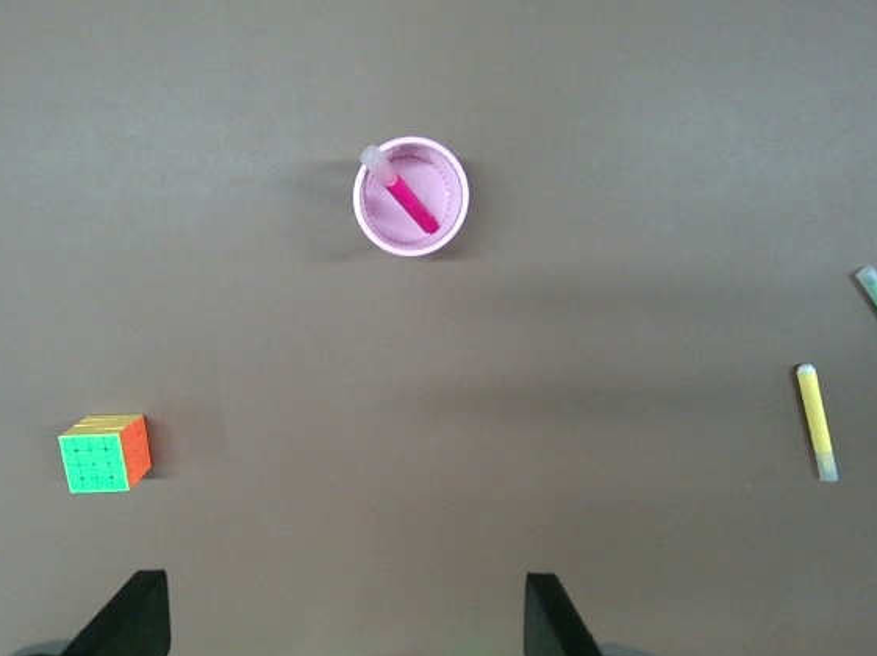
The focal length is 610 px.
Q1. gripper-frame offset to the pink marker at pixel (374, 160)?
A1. right 0.2 cm / up 20.2 cm / forward 30.6 cm

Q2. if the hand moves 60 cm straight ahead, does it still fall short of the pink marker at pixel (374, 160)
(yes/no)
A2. no

